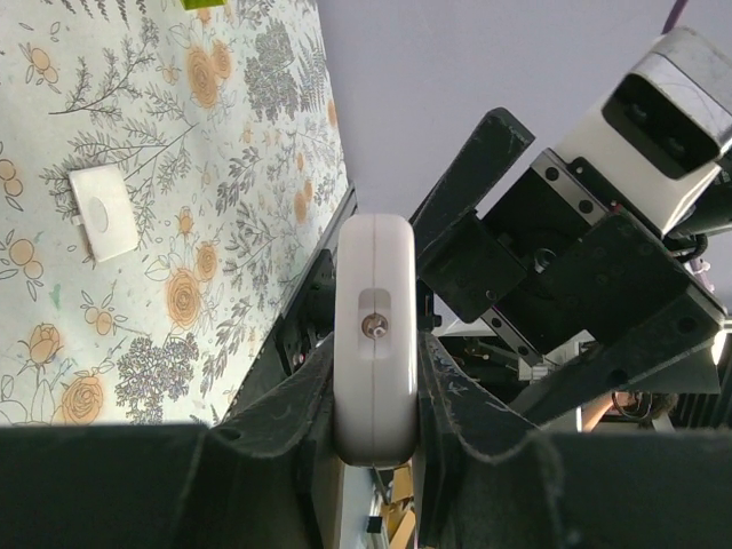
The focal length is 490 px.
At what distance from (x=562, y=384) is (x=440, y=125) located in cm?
63.0

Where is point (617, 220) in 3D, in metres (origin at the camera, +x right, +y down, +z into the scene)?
(0.101, -0.022, 0.192)

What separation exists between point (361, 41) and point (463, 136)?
0.678 ft

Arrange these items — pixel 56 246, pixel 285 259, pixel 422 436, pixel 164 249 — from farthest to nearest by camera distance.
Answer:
pixel 285 259 → pixel 164 249 → pixel 56 246 → pixel 422 436

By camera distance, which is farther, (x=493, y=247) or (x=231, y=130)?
(x=231, y=130)

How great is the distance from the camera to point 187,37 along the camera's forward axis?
1.208ft

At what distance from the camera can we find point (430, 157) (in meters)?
0.792

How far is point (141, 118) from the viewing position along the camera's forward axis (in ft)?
1.029

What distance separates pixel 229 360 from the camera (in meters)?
0.411

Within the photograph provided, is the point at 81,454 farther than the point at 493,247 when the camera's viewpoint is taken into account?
No

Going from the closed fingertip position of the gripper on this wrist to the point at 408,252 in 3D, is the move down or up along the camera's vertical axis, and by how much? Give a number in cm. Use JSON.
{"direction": "up", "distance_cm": 2.5}

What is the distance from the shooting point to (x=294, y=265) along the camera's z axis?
0.563 metres

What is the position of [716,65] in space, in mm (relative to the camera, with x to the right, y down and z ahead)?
(115, -69, 155)

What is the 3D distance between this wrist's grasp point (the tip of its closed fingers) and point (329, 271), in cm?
50.8

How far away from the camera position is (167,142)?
0.340 metres

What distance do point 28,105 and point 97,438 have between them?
10.26 inches

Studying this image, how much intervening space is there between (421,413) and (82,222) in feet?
0.771

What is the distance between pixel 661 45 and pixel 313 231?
1.646ft

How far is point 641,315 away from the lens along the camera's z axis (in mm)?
198

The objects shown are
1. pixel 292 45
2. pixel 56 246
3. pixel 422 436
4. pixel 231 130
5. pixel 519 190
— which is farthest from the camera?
pixel 292 45

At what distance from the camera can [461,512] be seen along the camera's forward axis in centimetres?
6.4

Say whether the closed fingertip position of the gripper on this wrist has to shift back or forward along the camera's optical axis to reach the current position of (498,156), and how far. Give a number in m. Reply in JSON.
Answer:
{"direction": "forward", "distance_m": 0.049}

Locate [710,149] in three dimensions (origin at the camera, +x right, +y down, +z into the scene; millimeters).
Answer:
(118, -43, 161)

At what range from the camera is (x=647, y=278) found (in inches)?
7.61

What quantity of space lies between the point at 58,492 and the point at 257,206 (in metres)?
0.457

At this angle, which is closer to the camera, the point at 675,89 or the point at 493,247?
the point at 675,89

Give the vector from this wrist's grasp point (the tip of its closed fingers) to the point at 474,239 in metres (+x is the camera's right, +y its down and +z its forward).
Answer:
(0.046, -0.037, 0.086)
